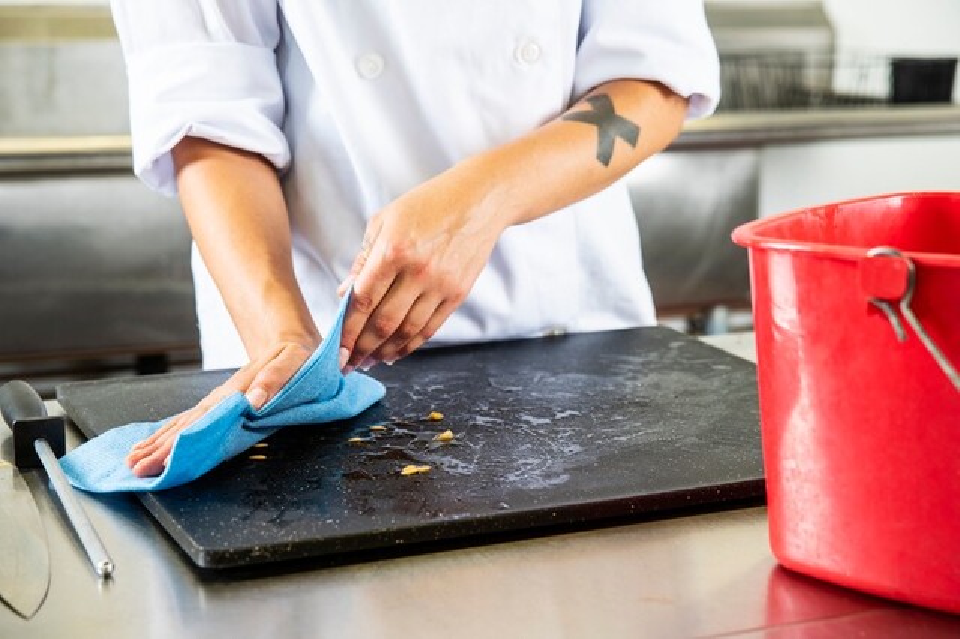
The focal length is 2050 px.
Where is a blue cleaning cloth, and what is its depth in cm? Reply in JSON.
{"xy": [228, 425], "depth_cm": 156.3}
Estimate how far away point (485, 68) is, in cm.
203.0
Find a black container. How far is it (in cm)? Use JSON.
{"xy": [923, 80], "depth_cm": 380.5}
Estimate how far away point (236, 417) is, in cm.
157.2
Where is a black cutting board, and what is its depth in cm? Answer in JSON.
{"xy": [489, 465], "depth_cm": 158.6}
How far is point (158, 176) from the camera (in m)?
2.051
